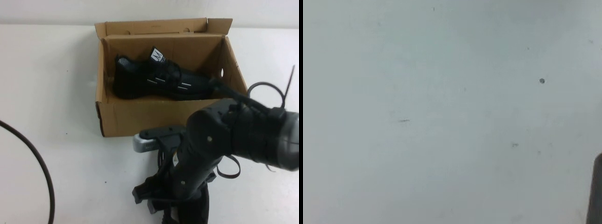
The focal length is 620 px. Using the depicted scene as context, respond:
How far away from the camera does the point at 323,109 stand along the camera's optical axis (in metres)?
0.341

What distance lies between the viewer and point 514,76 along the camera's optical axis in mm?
384

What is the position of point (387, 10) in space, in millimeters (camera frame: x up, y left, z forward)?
(60, 38, 367)

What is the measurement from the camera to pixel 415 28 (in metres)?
0.370

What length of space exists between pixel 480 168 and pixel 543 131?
0.048 meters

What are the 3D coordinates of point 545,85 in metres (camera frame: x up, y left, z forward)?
(0.017, -0.057, 0.389)

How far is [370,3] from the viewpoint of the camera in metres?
0.365

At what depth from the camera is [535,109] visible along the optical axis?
0.383 meters

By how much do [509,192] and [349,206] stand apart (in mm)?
93

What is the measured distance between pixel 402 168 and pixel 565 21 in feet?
0.482

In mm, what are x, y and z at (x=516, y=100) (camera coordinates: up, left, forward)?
(7, -38, 380)

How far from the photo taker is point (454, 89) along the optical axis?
0.369m

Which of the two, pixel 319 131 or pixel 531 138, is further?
pixel 531 138

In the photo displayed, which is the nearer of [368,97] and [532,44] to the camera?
[368,97]

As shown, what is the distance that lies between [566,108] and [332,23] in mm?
152

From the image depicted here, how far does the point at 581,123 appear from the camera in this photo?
391 millimetres

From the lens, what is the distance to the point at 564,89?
15.48 inches

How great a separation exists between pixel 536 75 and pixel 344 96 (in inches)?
4.76

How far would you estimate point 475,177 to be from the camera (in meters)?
0.360

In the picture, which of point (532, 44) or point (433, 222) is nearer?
point (433, 222)
